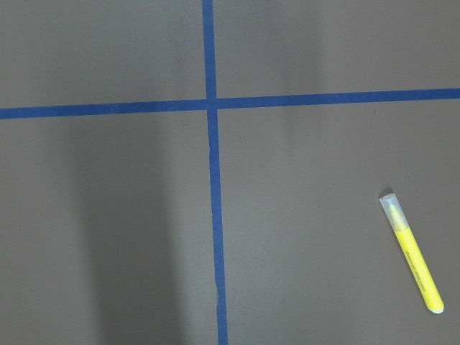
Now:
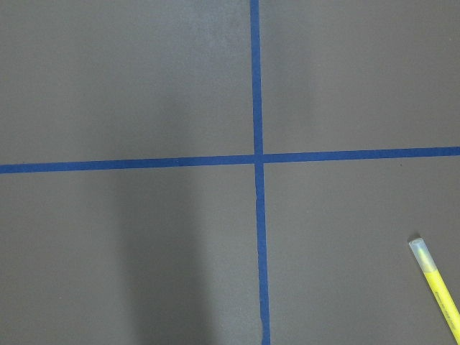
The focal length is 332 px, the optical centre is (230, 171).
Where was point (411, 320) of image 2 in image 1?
[379, 281]
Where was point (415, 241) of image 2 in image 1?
[387, 196]
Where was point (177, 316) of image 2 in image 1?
[123, 282]
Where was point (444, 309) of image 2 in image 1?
[415, 270]
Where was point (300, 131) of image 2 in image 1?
[259, 72]
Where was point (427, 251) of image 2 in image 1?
[399, 208]
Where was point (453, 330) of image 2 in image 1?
[423, 292]
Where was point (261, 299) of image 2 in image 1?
[216, 262]
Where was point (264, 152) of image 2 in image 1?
[218, 96]
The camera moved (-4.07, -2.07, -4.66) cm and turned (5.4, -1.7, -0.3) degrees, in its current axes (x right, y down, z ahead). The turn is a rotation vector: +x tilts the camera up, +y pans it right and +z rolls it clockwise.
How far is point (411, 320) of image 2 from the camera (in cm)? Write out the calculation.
In image 1: (379, 281)
Lens distortion: small
With the camera's turn undone = (379, 281) rotated by (-5.4, 1.7, 0.3) degrees = (396, 320)
Shift in x = 396 - 411 = -15 px
Pixels from centre = 396 - 230 = 166 px
Depth = (focal length · move right - pixels from centre · move ahead) / shift = (332 · (-4.07) - 166 · (-4.66)) / (-15) = (-1351.24 - (-773.56)) / (-15) = -577.68 / (-15) = 38.5 cm
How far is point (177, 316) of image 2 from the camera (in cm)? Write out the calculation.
In image 1: (123, 282)
Lens distortion: small
With the camera's turn undone = (123, 282) rotated by (-5.4, 1.7, 0.3) degrees = (129, 316)
Shift in x = 129 - 177 = -48 px
Pixels from centre = 129 - 230 = -101 px
Depth = (focal length · move right - pixels from centre · move ahead) / shift = (332 · (-4.07) - (-101) · (-4.66)) / (-48) = (-1351.24 - 470.66) / (-48) = -1821.9 / (-48) = 38.0 cm
